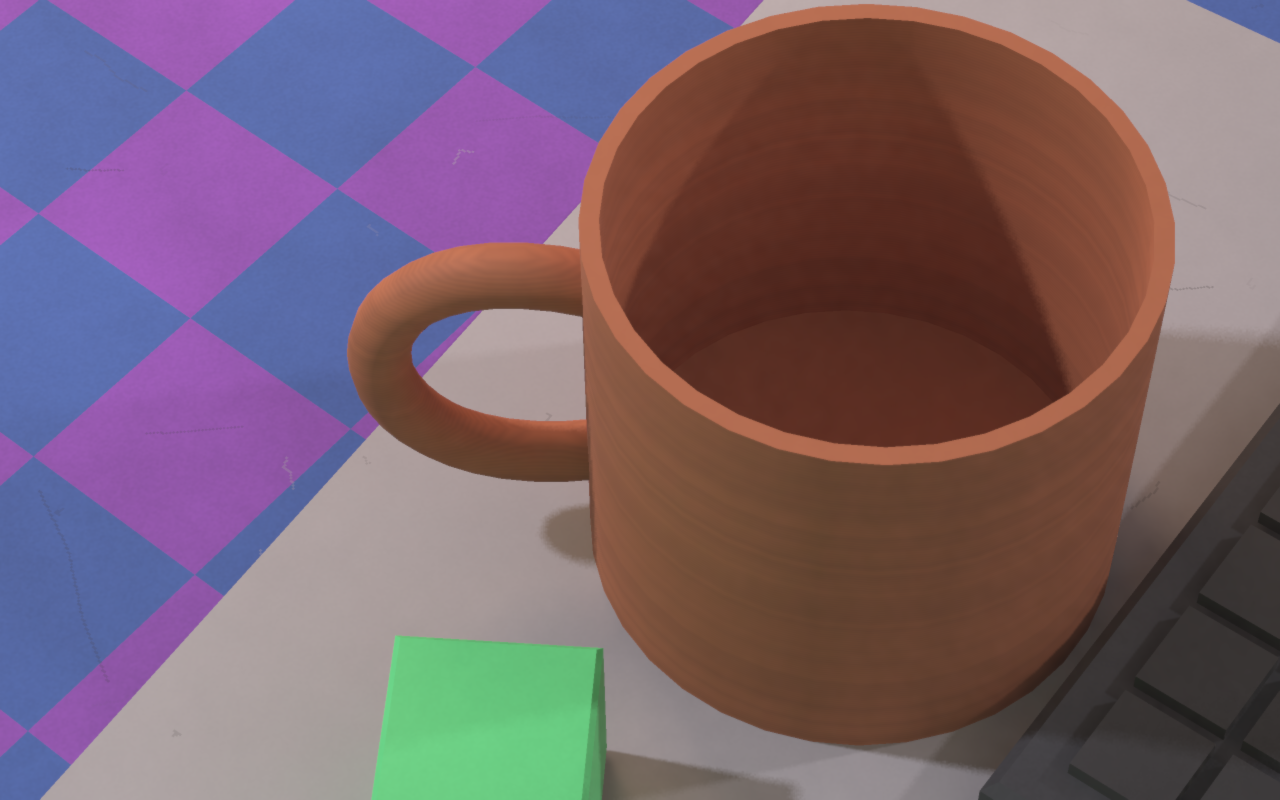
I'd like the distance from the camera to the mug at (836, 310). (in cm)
About 52.8 centimeters

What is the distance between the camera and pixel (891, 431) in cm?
About 51.3 centimeters

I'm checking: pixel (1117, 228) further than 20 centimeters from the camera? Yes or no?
Yes

